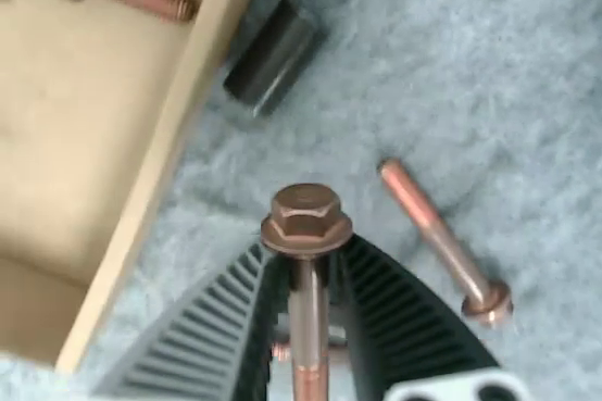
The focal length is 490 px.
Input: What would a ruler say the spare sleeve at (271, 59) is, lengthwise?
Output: 3.5 cm
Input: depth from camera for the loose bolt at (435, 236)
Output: 18.4 cm
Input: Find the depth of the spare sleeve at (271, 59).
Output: 15.0 cm
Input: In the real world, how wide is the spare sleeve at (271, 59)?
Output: 1.8 cm
